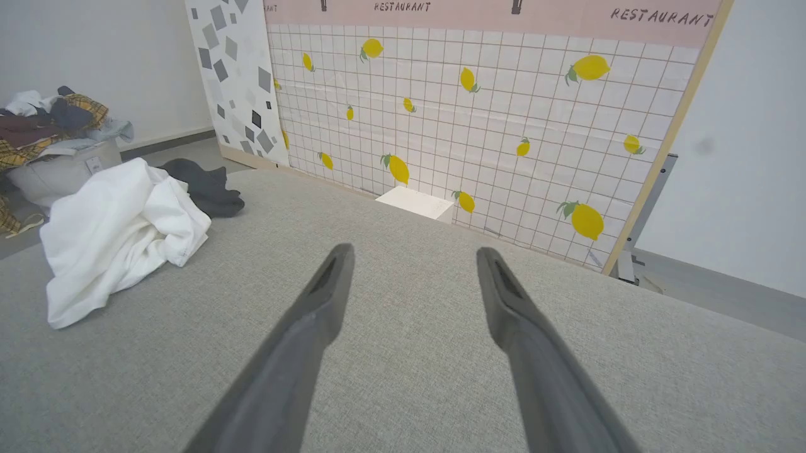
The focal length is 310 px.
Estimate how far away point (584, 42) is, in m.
0.65
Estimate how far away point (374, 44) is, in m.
0.91
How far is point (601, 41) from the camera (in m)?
0.64
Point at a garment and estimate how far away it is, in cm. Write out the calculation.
Pixel: (113, 239)
Edges: (83, 184), (136, 284)
Size in pixels = sqrt((136 - 83)^2 + (284 - 184)^2) = 113 px
Actual size: about 12.1 cm
Distance from the camera = focal length * actual size / size in pixels = 310 * 12.1 / 113 = 33.2 cm
